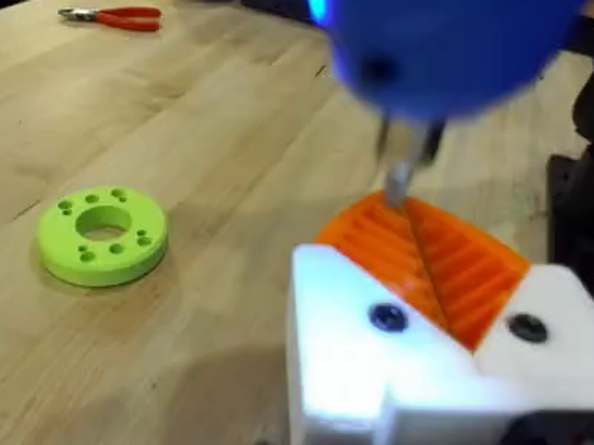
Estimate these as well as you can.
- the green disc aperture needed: 8.5 centimeters
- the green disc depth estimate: 39.7 centimeters
